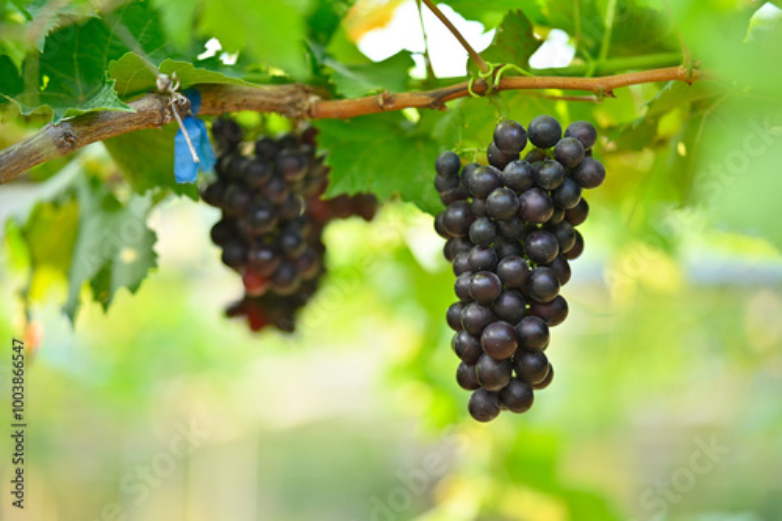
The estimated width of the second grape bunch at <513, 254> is 8 centimetres.
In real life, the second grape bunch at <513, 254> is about 18 centimetres long.
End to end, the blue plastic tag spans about 6 centimetres.
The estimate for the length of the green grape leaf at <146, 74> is 9 centimetres.
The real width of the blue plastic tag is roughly 2 centimetres.
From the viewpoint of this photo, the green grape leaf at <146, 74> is 71 centimetres away.
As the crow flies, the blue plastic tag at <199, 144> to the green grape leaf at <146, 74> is 6 centimetres.
